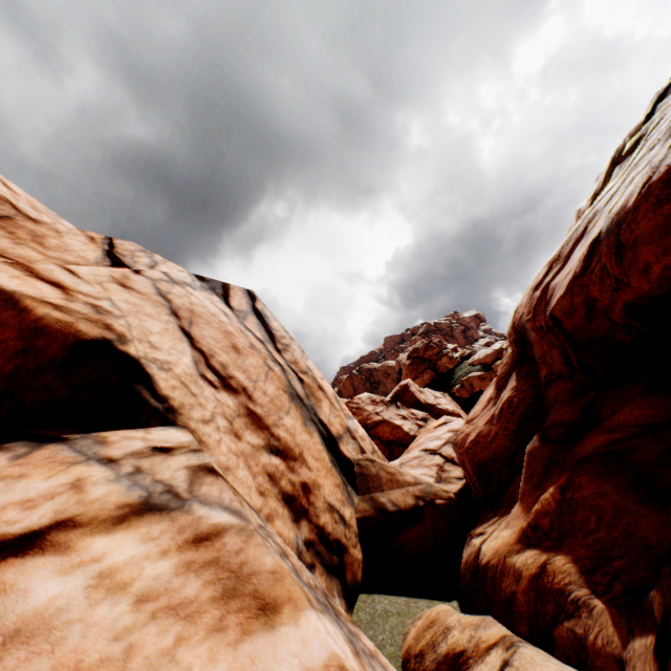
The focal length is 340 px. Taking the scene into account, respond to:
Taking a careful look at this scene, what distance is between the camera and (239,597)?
3182 mm

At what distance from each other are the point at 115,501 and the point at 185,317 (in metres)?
6.25

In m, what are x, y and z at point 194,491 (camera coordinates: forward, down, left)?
(4.49, 2.08, 1.89)

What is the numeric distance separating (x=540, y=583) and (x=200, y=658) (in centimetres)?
515

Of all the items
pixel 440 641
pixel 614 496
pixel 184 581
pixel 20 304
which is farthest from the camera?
pixel 440 641

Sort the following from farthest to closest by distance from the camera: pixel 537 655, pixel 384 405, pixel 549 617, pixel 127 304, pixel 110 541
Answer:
1. pixel 384 405
2. pixel 127 304
3. pixel 549 617
4. pixel 537 655
5. pixel 110 541

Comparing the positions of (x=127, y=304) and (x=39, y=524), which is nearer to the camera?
(x=39, y=524)

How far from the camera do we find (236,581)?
3.33 m

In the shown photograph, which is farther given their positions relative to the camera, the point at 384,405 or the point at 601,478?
the point at 384,405

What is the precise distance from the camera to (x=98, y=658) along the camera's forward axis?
2551 millimetres

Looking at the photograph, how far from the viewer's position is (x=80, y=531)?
3574 millimetres

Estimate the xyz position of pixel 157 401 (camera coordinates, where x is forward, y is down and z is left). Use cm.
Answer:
(653, 127, 346)

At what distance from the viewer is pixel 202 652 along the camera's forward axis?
2.70 metres

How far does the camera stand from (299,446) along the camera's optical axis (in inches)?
415

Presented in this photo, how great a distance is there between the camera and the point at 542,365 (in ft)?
29.0

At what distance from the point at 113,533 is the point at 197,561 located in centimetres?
100

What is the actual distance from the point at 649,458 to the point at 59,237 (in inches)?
560

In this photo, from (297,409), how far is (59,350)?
7.33m

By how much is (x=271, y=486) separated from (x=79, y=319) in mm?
5613

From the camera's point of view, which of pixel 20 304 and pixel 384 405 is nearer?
pixel 20 304

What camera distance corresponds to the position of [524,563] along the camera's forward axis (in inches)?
228

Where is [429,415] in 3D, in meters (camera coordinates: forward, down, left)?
(28.28, 6.76, -7.91)

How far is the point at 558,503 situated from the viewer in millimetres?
5875
